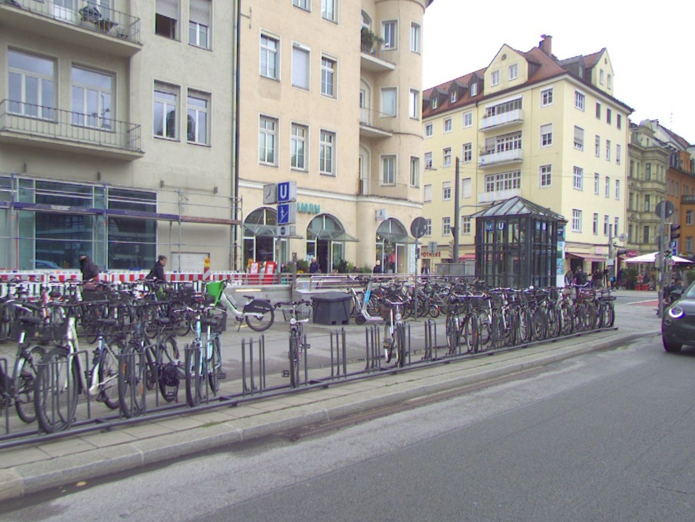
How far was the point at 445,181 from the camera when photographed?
60290mm

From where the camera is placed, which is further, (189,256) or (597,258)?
(597,258)

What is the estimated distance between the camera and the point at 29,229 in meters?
17.5

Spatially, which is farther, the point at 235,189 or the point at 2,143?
the point at 235,189

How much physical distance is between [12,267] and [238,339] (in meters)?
11.4

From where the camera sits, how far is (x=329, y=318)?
45.9 feet

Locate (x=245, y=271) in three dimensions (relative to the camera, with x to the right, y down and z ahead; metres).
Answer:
(-4.33, 0.42, 22.73)

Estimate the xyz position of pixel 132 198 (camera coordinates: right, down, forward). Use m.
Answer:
(-8.23, -2.32, 20.07)

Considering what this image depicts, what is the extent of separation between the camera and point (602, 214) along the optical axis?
2201 inches

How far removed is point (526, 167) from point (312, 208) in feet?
103

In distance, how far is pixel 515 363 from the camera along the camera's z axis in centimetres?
879

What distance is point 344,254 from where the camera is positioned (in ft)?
96.3

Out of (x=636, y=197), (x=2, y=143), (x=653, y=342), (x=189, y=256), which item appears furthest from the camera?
(x=636, y=197)

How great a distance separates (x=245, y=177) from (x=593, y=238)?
40.4 meters

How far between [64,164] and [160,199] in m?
3.74

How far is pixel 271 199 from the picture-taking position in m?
20.7

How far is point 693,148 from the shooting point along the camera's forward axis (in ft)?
273

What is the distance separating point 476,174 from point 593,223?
11358mm

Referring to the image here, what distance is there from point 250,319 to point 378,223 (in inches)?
749

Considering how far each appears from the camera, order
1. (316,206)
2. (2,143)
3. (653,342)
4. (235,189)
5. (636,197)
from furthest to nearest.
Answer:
(636,197)
(316,206)
(235,189)
(2,143)
(653,342)

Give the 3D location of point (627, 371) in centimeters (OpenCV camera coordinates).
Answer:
(417, 162, 887)

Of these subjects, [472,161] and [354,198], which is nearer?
[354,198]

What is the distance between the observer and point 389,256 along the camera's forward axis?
119ft
